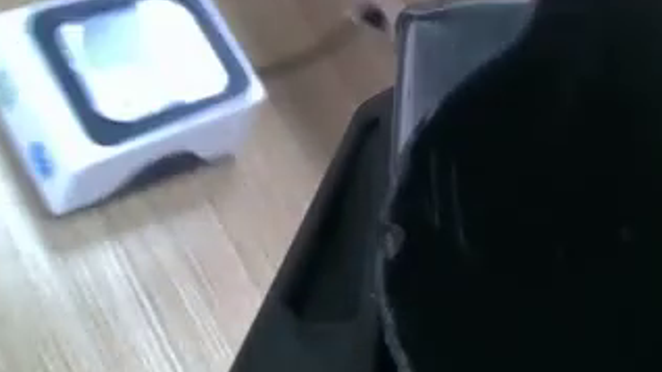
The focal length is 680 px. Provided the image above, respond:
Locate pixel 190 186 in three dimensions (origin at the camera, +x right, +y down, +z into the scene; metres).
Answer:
(-0.079, -0.001, 0.421)

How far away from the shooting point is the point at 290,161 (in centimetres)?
45.5

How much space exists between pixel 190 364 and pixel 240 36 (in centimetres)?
22.3

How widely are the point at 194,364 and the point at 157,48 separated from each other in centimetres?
16.8

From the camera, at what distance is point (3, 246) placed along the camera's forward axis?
0.371 metres

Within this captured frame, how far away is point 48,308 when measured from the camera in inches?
14.41

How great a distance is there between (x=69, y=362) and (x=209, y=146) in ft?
0.426

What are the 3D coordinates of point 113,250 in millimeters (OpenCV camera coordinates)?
(-112, 33, 389)

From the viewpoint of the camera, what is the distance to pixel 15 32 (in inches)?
14.26

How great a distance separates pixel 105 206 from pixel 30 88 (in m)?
0.075

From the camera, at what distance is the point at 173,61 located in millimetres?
379

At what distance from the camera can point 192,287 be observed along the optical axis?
0.396 metres

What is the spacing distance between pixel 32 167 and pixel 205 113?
0.091 m

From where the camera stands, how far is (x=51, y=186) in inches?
14.56

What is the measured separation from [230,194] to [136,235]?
5.9 centimetres

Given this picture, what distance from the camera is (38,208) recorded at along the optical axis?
1.262ft

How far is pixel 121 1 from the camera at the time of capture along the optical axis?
385 mm

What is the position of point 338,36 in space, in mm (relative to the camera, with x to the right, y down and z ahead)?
(8, -115, 520)
